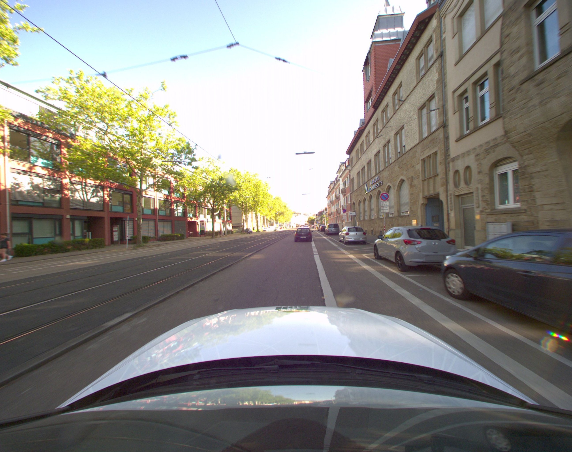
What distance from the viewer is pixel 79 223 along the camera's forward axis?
20.3m

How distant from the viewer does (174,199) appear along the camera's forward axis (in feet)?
113

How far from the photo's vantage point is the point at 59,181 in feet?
60.7

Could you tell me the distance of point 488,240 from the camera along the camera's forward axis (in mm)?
3754

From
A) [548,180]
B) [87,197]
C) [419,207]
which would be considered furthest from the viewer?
[87,197]

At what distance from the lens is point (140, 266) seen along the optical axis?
8.60 m

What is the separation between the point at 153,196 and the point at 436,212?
108 feet

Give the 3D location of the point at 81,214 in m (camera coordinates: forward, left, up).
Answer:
(20.16, 19.60, 0.92)

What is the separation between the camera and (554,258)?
2610 millimetres

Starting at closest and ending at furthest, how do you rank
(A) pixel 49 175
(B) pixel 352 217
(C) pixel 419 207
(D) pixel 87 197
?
(C) pixel 419 207 → (A) pixel 49 175 → (D) pixel 87 197 → (B) pixel 352 217

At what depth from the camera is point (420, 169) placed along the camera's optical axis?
13.9 metres

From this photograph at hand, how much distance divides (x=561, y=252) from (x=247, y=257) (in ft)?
32.0

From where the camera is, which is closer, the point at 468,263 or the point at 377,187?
the point at 468,263

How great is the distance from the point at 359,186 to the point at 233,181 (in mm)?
18593

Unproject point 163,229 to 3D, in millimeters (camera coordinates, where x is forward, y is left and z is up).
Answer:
(31702, 18734, -713)

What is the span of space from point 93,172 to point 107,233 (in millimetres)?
8030

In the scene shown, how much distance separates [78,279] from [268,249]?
9.31 meters

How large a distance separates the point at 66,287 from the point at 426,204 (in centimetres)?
1728

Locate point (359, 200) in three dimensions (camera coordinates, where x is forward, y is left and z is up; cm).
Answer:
(3045, -993, 336)

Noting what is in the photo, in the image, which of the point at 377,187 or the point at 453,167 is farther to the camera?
the point at 377,187

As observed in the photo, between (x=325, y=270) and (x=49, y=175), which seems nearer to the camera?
(x=325, y=270)

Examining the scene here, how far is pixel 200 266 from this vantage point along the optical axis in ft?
26.3

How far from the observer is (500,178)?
345 inches
